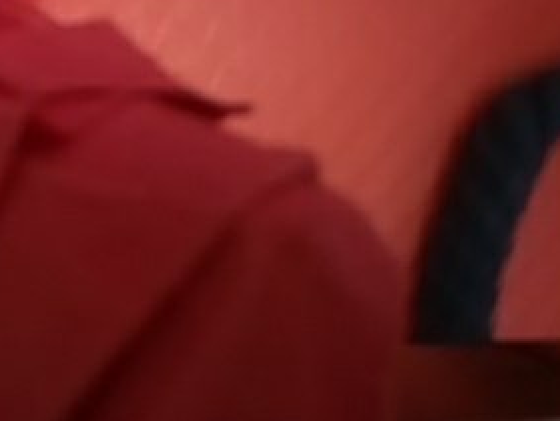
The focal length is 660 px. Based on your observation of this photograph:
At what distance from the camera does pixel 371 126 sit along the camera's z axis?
162 millimetres

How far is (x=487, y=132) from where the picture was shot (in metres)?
0.16

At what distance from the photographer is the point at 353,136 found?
0.528ft

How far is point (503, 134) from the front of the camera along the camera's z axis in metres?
0.15

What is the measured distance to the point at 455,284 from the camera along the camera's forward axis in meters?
0.15

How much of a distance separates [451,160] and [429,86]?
0.02 meters

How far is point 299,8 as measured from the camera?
0.15 m

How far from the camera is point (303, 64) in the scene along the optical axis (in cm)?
15.6

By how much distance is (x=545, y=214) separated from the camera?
17.6 cm

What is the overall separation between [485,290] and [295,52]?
66mm

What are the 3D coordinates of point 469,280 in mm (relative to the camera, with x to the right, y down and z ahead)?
(40, 15, 153)

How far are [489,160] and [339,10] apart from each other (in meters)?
0.05

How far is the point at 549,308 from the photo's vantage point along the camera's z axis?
180mm

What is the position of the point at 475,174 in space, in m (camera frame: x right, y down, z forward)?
(0.042, -0.008, 0.156)

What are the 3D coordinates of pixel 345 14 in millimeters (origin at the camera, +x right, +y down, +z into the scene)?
(15, -45, 158)
